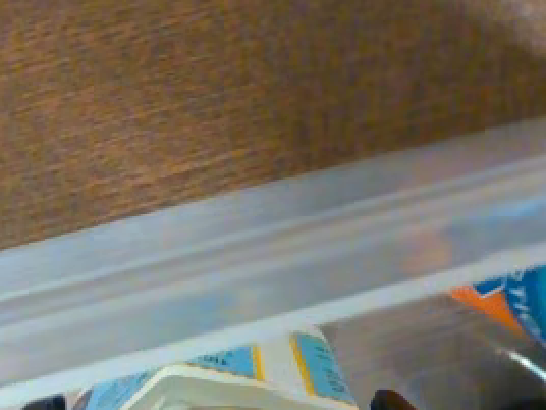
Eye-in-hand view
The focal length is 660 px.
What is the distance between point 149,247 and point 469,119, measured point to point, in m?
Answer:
0.076 metres
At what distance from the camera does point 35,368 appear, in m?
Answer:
0.146 metres
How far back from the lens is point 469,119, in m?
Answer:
0.149 metres
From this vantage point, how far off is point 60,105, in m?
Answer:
0.138 metres
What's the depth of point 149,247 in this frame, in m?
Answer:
0.146 metres
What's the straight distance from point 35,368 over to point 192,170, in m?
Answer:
0.057 metres
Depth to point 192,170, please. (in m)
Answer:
0.143 metres
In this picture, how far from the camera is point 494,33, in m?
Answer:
0.147 metres
